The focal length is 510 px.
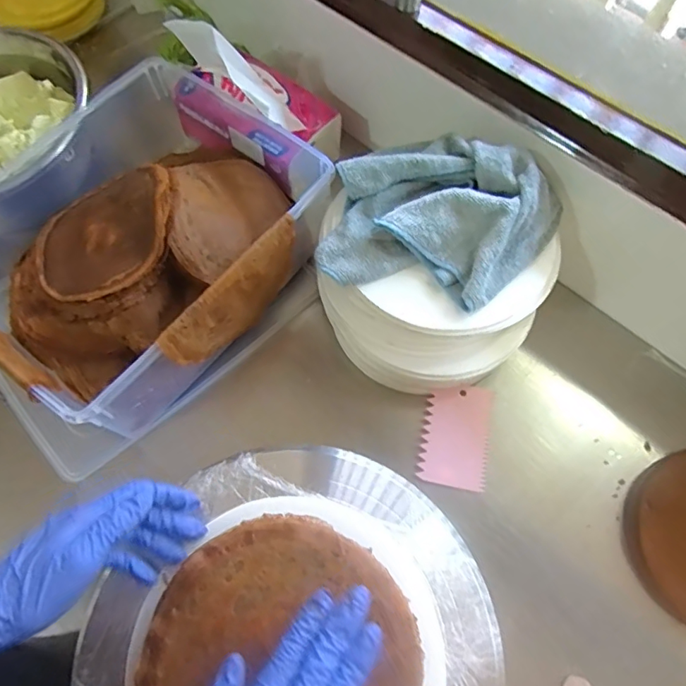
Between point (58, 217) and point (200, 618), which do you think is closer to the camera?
point (200, 618)

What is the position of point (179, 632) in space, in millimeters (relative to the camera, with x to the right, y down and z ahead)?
(-107, 190, 336)

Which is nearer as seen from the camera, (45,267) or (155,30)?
(45,267)

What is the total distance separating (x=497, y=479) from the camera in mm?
533

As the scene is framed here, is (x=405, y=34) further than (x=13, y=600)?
Yes

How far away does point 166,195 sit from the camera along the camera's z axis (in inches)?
20.61

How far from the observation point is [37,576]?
29.0 centimetres

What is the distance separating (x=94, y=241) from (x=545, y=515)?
54.9cm

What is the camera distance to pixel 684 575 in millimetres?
474

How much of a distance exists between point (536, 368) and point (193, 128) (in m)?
0.540

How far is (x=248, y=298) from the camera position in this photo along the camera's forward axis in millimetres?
526

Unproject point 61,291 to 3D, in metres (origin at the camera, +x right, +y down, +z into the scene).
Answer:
(-0.295, -0.054, 0.536)

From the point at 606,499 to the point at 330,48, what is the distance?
619 mm

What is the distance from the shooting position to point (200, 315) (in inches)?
18.72

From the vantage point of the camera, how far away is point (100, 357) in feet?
1.848

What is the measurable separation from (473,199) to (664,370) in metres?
0.298

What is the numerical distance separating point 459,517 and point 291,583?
0.232m

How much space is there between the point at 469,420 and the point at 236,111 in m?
0.443

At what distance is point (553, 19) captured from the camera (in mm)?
453

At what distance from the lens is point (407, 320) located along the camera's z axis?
484 mm

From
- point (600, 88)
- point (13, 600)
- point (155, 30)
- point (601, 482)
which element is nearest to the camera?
point (13, 600)

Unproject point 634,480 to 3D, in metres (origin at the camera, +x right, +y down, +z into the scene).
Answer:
(0.301, 0.142, 0.529)

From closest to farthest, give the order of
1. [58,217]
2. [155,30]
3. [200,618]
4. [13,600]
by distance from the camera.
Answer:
[13,600] → [200,618] → [58,217] → [155,30]
